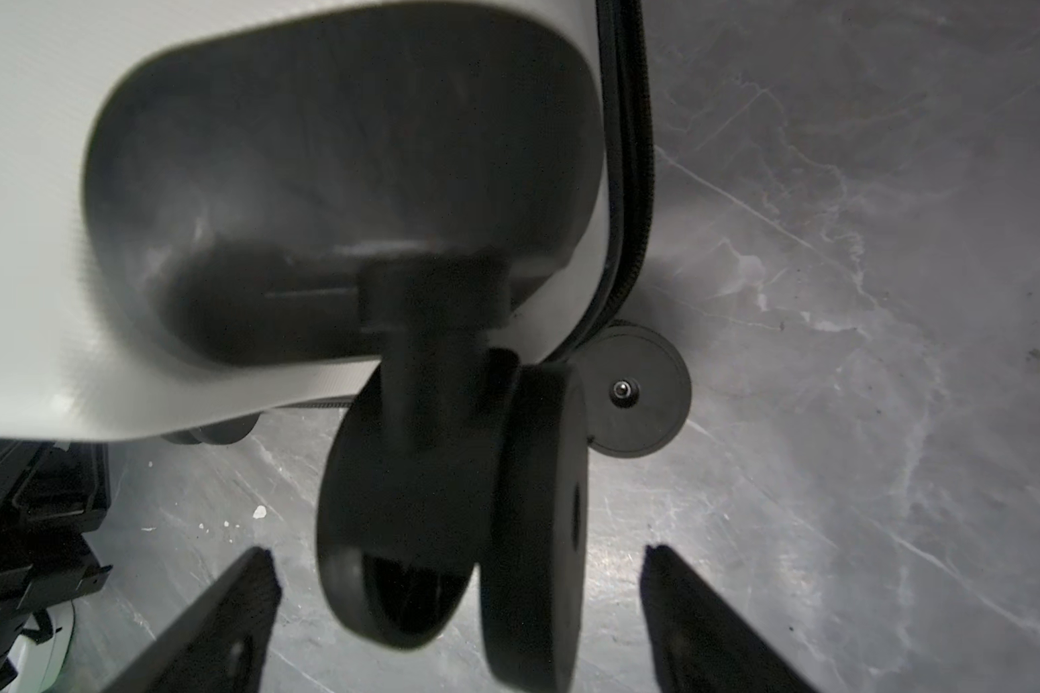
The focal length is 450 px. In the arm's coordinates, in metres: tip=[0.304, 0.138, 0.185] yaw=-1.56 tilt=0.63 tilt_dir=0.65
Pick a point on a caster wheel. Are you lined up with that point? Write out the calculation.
Caster wheel: at (535, 561)
Where the gripper would land if it went straight down: (573, 414)
Gap right in the picture ~ 0.022 m (as if seen from straight overhead; perspective puts the point's pixel left of the landing spot)
Gap up in the picture ~ 0.014 m (as if seen from straight overhead; perspective puts the point's pixel below the landing spot)
Picture right, in the arm's axes = (cos(yaw), sin(yaw)) = (cos(-1.56), sin(-1.56)) = (0.011, -1.000)
Picture up, in the arm's axes = (-sin(yaw), cos(yaw)) = (1.000, 0.011)
Move = gap right * picture right + gap up * picture up = 0.022 * (0.011, -1.000) + 0.014 * (1.000, 0.011) = (0.014, -0.022) m
Target = tip + move = (0.304, 0.138) + (0.014, -0.022) = (0.318, 0.116) m
Distance to move = sqrt(0.014**2 + (-0.022)**2) = 0.026 m
Lined up (within 0.02 m)? 0.026 >= 0.02, so no
